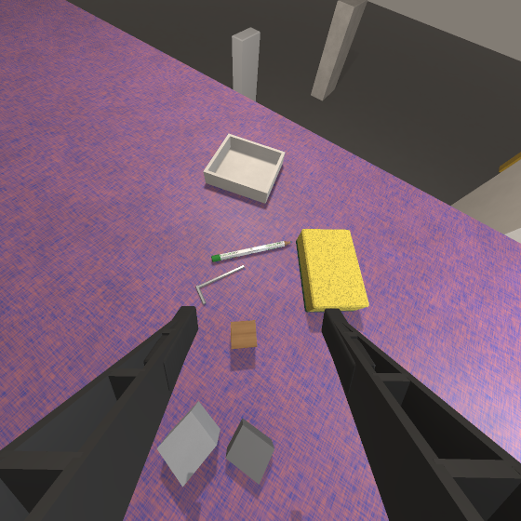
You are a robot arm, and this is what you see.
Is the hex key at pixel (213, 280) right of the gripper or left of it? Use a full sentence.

The lateral correction needed for the hex key at pixel (213, 280) is to the left.

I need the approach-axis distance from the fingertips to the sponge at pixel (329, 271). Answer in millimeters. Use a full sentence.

For the fingertips to be even with the sponge at pixel (329, 271), the arm must advance 147 millimeters.

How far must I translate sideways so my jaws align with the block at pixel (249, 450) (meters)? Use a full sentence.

Lining my fingers up with the block at pixel (249, 450) takes a sideways move of 0.010 meters left.

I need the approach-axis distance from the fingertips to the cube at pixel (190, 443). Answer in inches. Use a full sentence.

To be level with the cube at pixel (190, 443), the gripper must still advance 0.6 inches.

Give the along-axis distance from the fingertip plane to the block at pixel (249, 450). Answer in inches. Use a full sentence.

Along where the gripper points, the separation between its tips and the block at pixel (249, 450) is 0.9 inches.

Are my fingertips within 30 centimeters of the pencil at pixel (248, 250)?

yes

